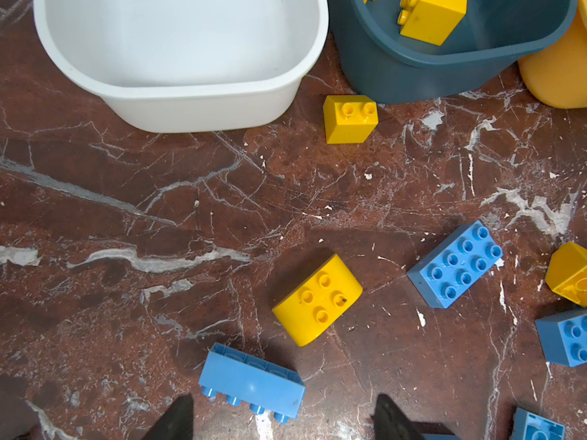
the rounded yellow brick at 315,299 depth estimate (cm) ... 20
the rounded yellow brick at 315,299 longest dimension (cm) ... 6
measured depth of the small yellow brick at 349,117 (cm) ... 21
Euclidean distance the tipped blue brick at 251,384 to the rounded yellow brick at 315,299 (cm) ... 7
